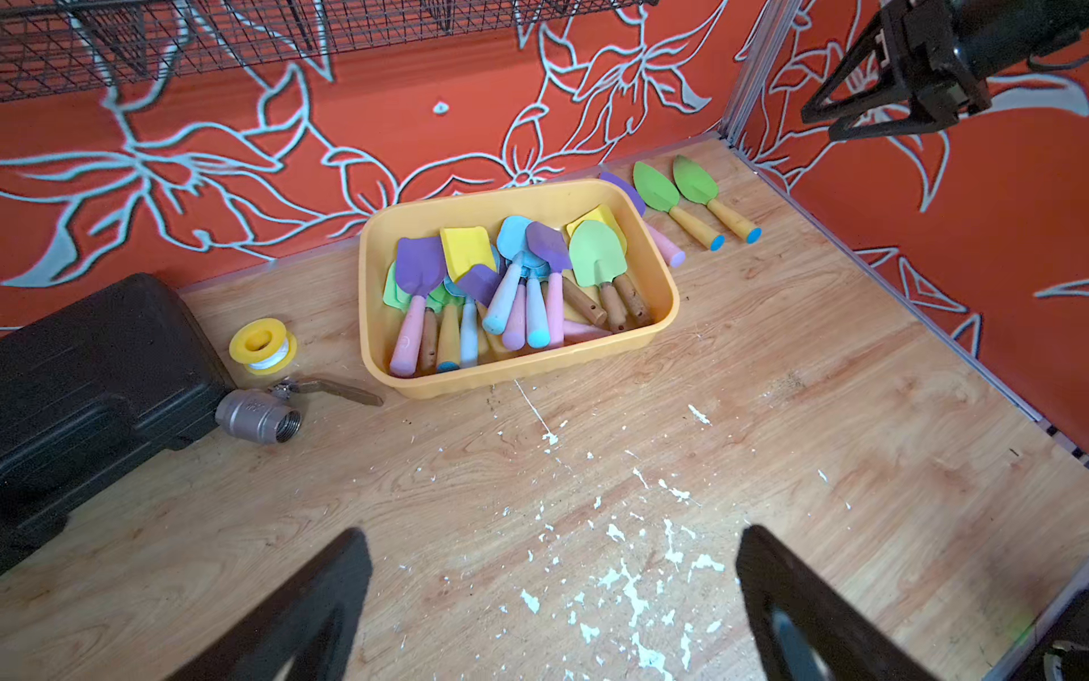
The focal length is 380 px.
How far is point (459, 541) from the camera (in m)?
0.364
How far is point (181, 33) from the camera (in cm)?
34.6
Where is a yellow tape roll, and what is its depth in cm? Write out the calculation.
Location: (262, 344)
Endpoints: (244, 326), (282, 368)
Span in the image = √((282 - 244)² + (368 - 326)²) = 57 px
True span ≈ 6.2 cm
Distance from the camera = focal length · true span / span in the image = 380 · 6.2 / 57 = 41.3 cm
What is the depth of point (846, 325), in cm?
52.8
